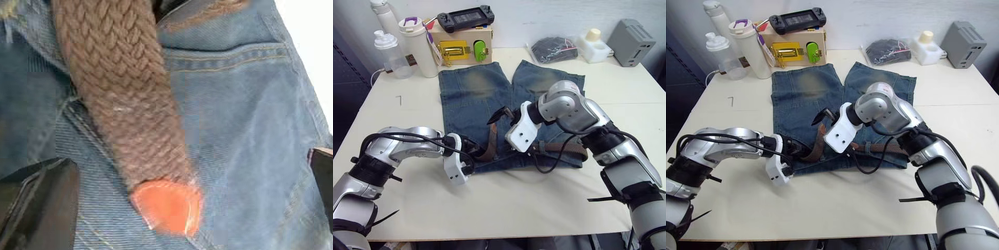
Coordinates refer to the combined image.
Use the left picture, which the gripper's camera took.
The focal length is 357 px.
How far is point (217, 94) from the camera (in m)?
0.19
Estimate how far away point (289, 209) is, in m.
0.28
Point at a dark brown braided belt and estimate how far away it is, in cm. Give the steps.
Pixel: (118, 54)
Edges: (81, 96), (168, 76)
Apparent size = √((168 - 81)² + (96 - 76)²) = 89 px
Actual size ≈ 3.0 cm
Distance from the camera = focal length × actual size / apparent size = 357 × 3.0 / 89 = 12.0 cm
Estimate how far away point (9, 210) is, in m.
0.07
